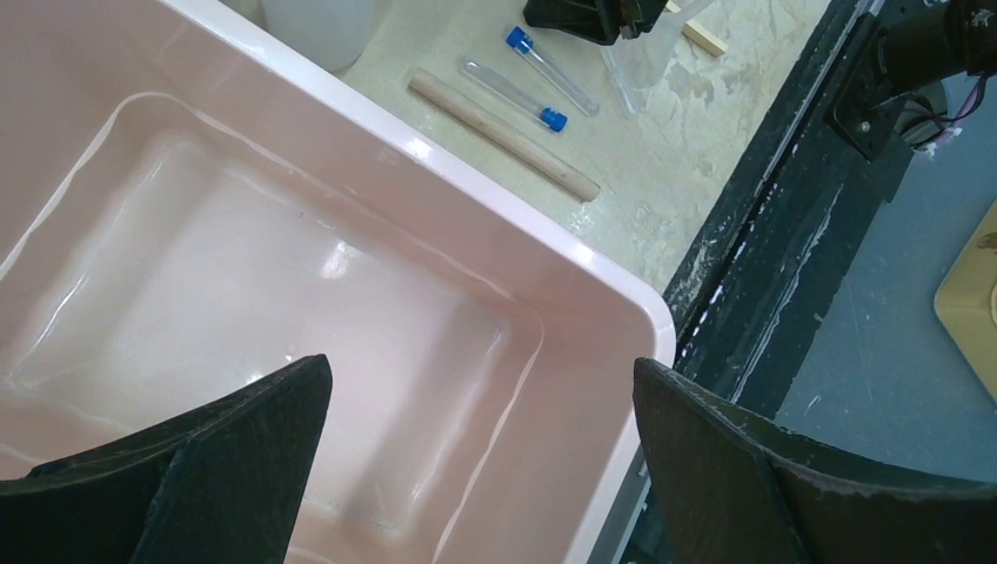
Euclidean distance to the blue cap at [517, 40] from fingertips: 28 cm
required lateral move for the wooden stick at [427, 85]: Left
